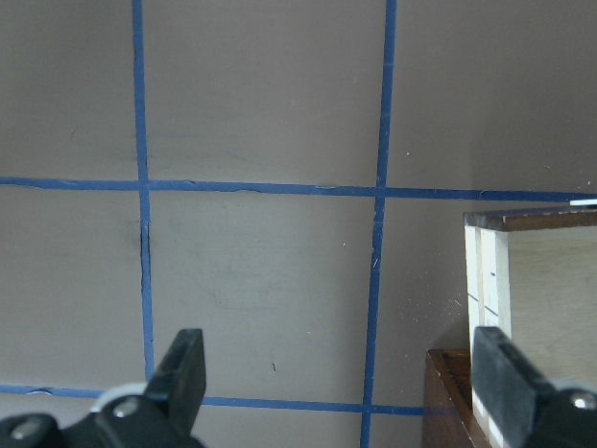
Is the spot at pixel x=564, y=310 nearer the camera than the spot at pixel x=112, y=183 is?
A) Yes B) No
A
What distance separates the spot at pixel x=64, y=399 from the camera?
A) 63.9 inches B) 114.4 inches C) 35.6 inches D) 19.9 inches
D
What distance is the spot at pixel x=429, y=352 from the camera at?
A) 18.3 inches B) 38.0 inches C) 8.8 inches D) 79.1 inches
A
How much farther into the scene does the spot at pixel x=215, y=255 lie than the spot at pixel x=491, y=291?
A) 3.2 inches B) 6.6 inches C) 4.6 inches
B
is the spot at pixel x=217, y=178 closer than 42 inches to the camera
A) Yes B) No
A
